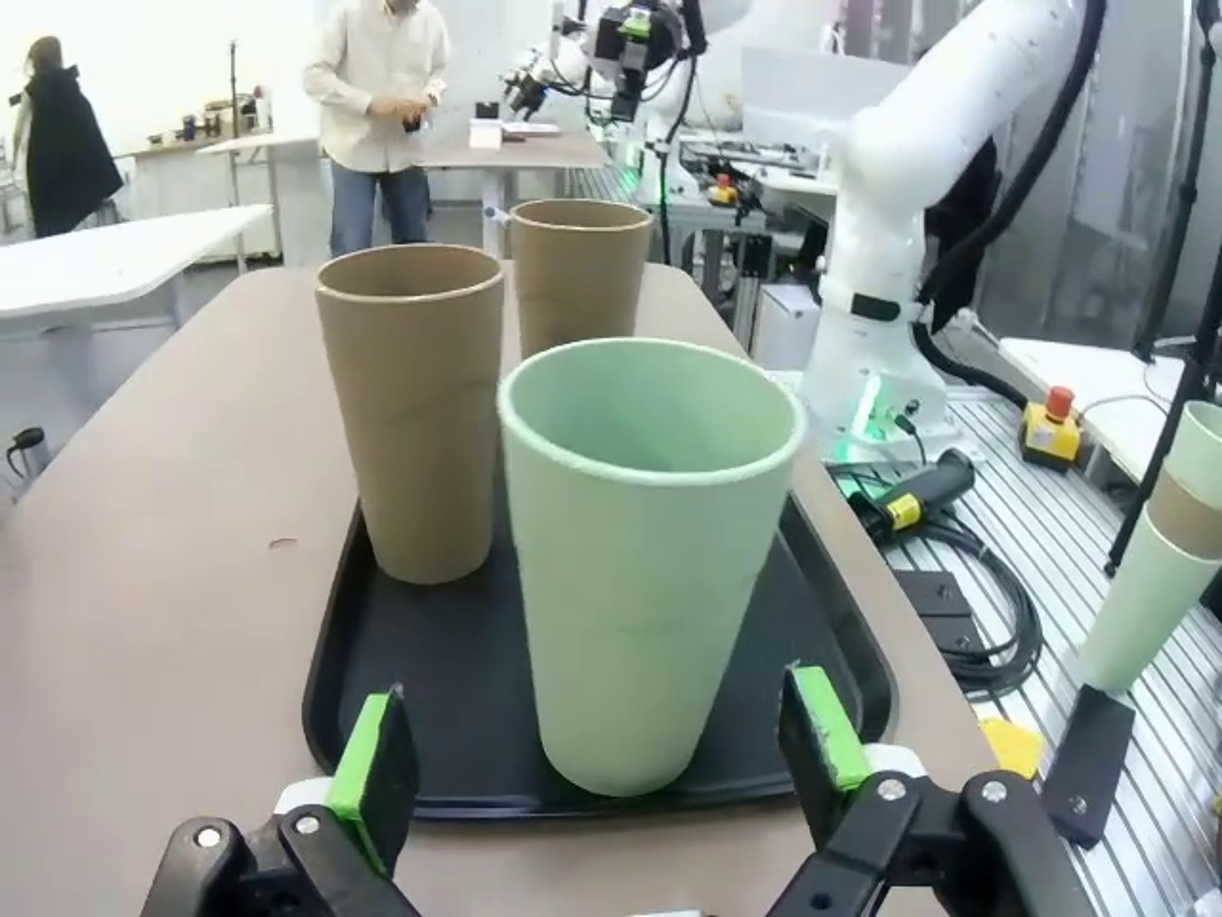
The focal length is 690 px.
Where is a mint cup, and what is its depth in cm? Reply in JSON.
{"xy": [650, 554], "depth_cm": 17.2}
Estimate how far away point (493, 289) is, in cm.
27.8
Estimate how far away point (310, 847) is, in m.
0.082
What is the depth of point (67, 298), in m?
0.800
